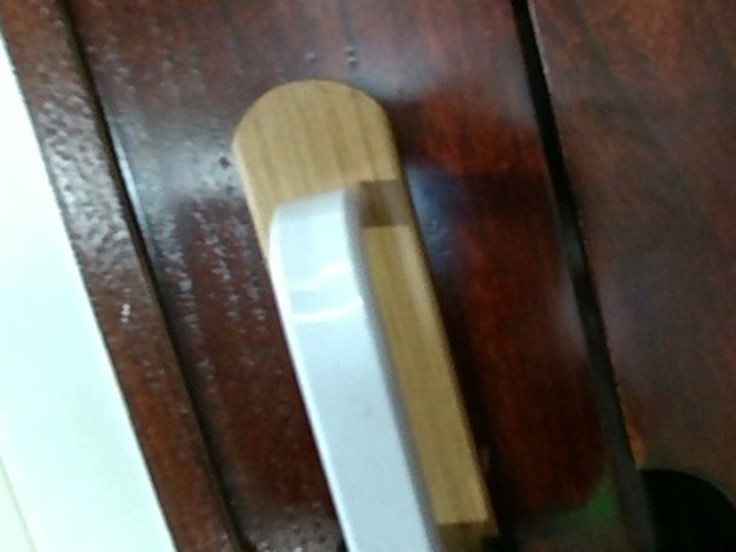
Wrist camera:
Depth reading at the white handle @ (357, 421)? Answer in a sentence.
The camera sees the white handle @ (357, 421) at a depth of 4.9 in.

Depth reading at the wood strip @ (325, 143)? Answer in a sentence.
The camera sees the wood strip @ (325, 143) at a depth of 5.8 in.

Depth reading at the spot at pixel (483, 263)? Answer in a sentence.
The camera sees the spot at pixel (483, 263) at a depth of 5.9 in.

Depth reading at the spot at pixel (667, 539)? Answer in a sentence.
The camera sees the spot at pixel (667, 539) at a depth of 6.0 in.

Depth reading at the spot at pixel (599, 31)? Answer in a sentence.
The camera sees the spot at pixel (599, 31) at a depth of 5.5 in.

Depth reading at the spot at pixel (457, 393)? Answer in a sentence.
The camera sees the spot at pixel (457, 393) at a depth of 5.9 in.

